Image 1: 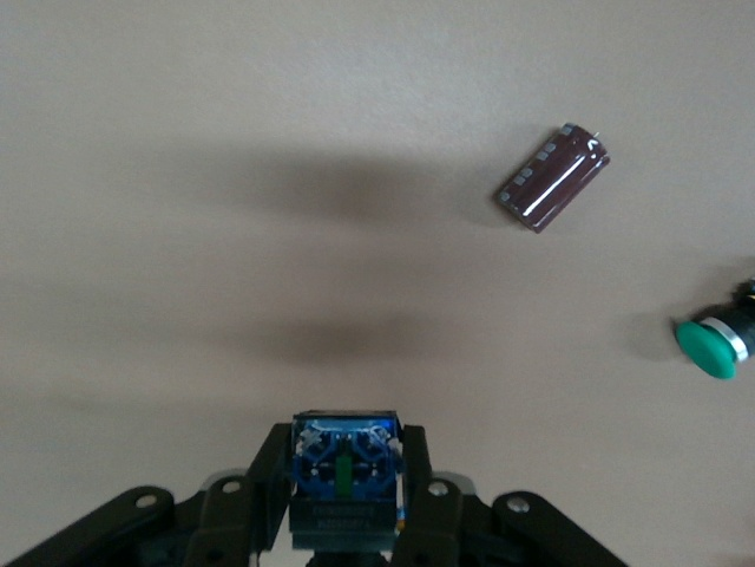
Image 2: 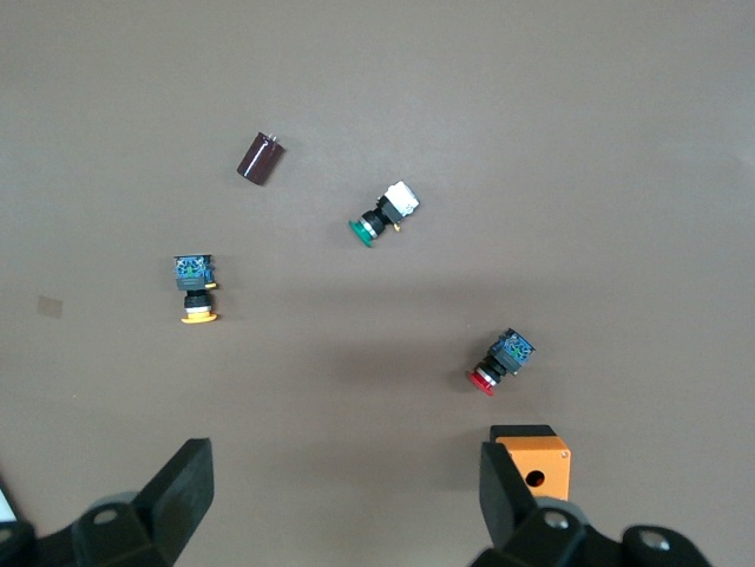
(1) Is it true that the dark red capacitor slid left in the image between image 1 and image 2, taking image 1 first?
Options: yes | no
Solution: yes
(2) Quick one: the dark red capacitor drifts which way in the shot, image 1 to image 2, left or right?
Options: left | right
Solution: left
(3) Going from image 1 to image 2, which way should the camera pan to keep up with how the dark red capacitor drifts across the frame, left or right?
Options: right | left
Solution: left
